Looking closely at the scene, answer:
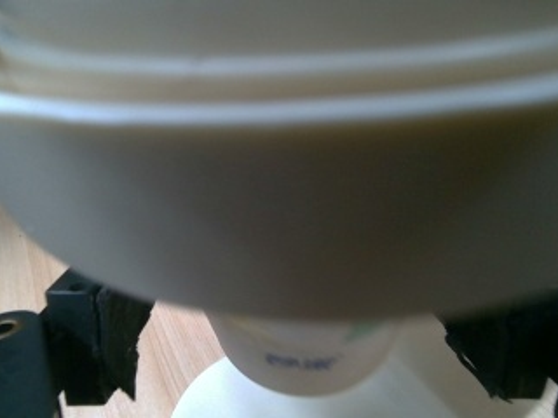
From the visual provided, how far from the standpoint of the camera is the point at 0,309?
239 millimetres

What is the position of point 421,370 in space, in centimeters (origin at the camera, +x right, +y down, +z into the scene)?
(7.0, 8.0, 19.2)

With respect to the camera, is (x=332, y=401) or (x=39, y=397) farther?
(x=332, y=401)

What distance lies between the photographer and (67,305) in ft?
0.211

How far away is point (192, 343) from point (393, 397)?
0.361ft

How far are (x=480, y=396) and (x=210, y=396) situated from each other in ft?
0.423

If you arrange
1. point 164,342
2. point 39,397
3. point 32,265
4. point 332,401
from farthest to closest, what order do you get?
1. point 32,265
2. point 164,342
3. point 332,401
4. point 39,397

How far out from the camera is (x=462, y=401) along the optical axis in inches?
7.28

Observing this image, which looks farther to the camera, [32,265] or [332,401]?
[32,265]

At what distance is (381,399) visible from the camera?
0.575 ft

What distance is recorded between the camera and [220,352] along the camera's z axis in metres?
0.212

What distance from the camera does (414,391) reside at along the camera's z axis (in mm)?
180

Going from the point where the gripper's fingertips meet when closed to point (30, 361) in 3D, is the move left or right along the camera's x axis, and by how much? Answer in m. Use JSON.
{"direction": "left", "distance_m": 0.039}

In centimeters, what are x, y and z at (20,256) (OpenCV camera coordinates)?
(-19.8, 3.7, 27.6)

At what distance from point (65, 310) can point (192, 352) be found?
0.161 m

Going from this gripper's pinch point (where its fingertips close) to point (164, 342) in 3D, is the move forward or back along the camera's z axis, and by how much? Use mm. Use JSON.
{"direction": "forward", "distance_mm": 105}

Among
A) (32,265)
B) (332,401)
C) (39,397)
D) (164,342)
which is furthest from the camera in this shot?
(32,265)

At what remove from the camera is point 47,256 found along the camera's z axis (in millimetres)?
276

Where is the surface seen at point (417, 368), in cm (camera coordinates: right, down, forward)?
(6.8, 7.9, 19.1)

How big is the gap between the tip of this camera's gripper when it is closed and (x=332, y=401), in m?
0.108

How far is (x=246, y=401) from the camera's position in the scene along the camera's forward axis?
7.07 inches

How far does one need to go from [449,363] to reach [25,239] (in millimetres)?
309

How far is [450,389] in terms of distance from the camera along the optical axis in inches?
7.37

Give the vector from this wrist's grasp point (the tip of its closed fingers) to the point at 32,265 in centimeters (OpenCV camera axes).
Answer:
(-18.4, 3.6, 15.5)

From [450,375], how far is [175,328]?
151 mm

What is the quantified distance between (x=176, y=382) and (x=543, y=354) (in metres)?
0.177
